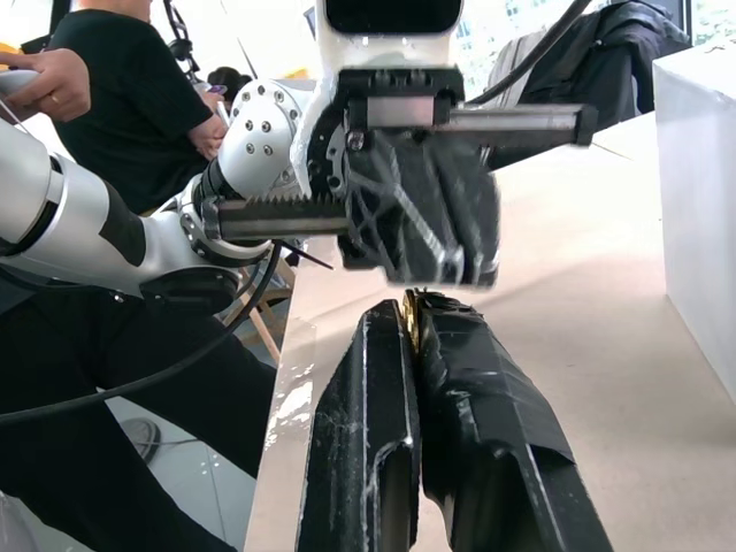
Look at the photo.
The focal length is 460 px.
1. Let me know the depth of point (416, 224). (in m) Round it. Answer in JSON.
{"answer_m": 0.08}
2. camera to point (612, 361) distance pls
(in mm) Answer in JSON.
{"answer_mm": 249}
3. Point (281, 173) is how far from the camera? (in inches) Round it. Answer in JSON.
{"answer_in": 10}
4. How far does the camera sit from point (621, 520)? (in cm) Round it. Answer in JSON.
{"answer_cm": 18}
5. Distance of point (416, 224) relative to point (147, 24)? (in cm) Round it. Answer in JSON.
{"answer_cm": 105}
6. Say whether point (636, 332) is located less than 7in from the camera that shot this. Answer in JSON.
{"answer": false}
